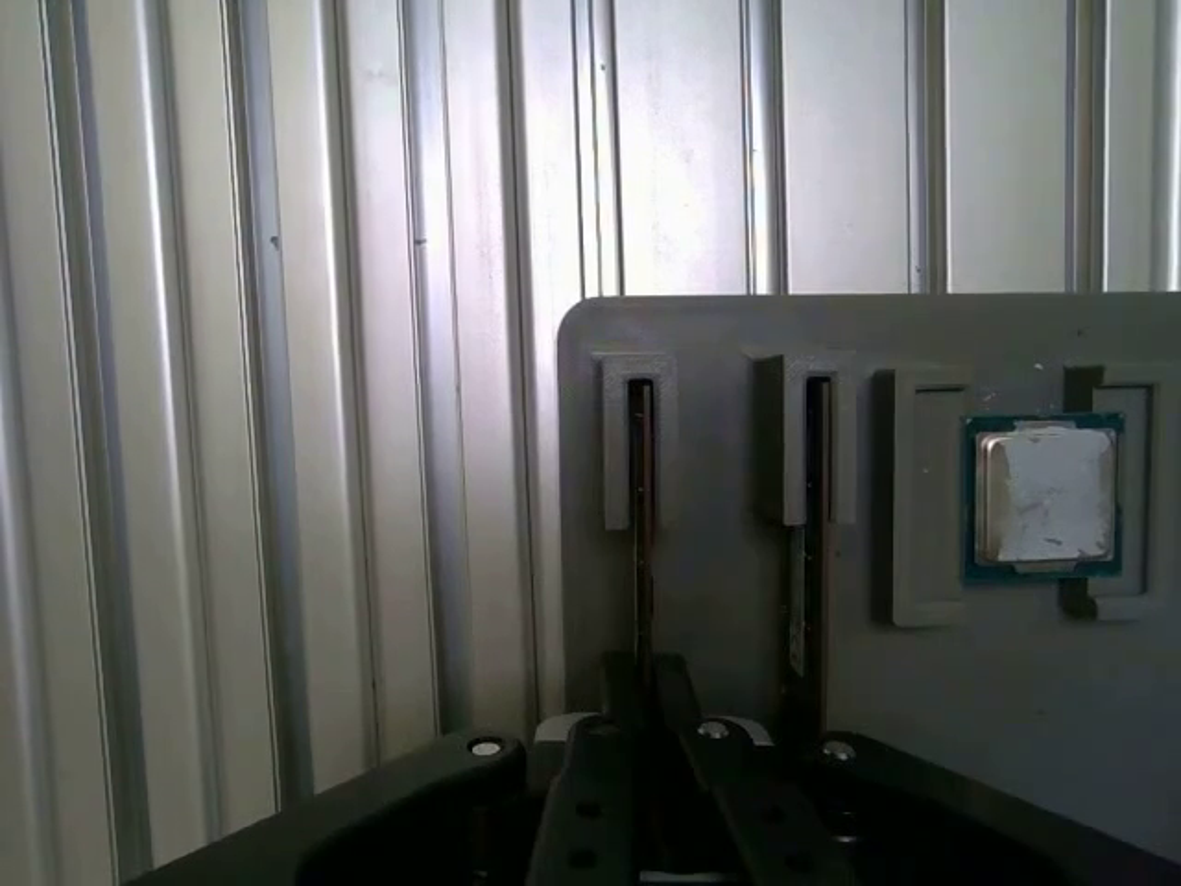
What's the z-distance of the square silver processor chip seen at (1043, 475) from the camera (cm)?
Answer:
Close to 15.7 cm.
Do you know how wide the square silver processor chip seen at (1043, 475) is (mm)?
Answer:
32 mm wide.
